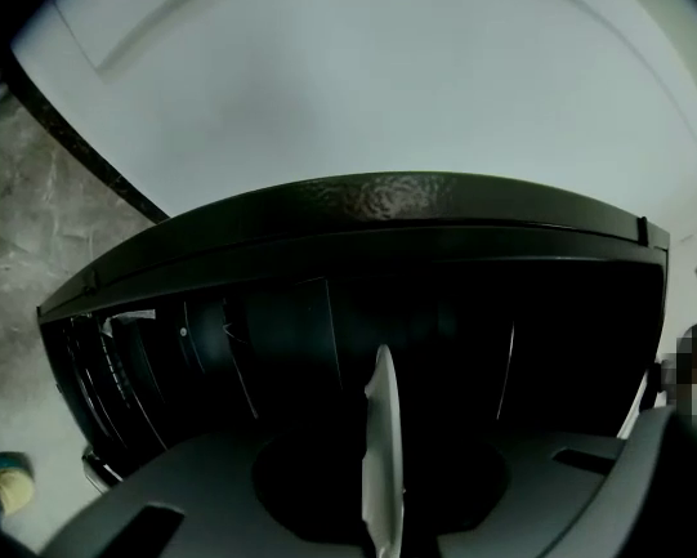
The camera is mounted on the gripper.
The point at 534,169 sits 37.4 centimetres from the camera.
The distance from the camera to the point at 326,120 comes out to 34.0 centimetres.
From the lens, the point at 429,134 is about 35.6 centimetres away.
The distance separating the point at 534,169 and the point at 351,150 is roughly 51.6 centimetres.
Ranking the point at 353,117 and the point at 351,150 by depth, the farther comes out as the point at 351,150.
Measured in 3D, the distance from the point at 486,163 to the point at 353,117 is 35.2 centimetres.
The distance from the camera to the point at 253,153 comes out to 39.1 centimetres.
